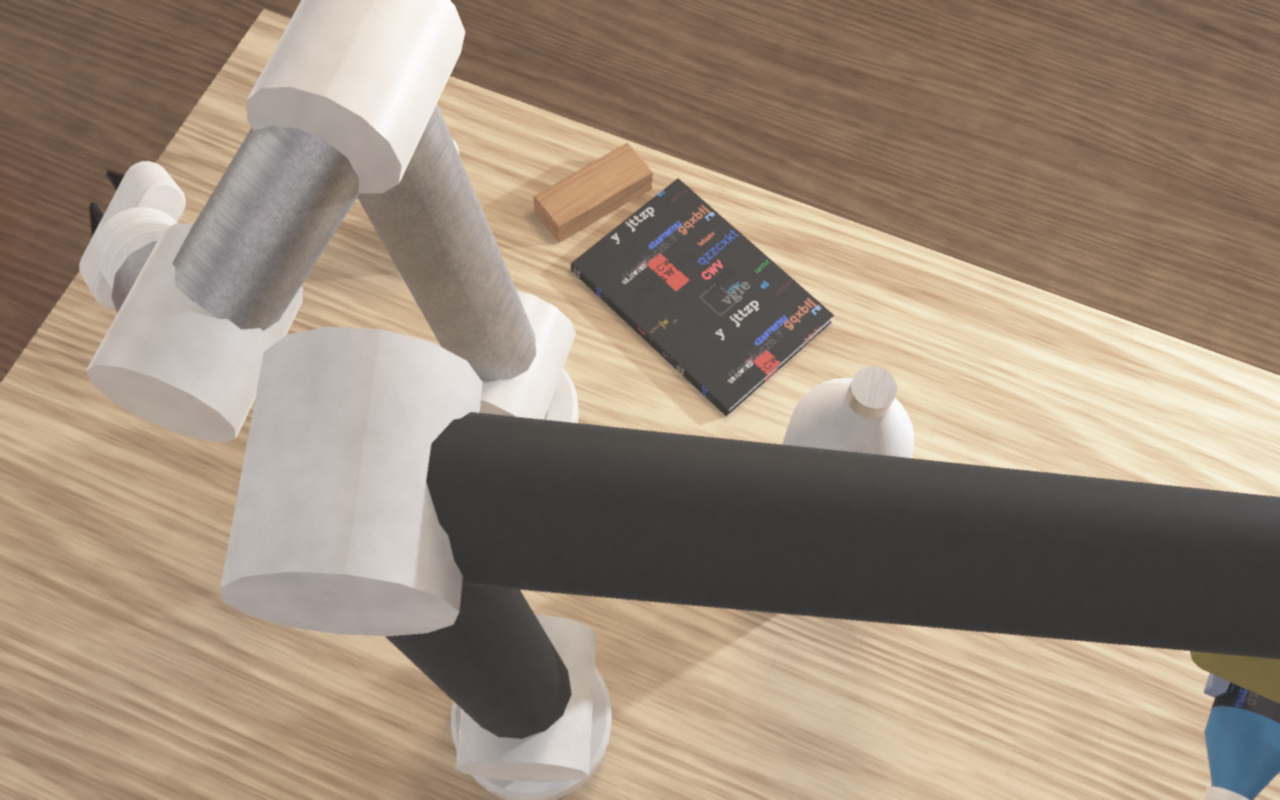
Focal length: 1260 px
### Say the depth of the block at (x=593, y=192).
3.9 feet

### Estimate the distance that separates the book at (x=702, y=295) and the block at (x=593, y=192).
0.5 feet

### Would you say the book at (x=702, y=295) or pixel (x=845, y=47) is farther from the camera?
pixel (x=845, y=47)

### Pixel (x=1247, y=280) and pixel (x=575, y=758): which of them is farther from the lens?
pixel (x=1247, y=280)

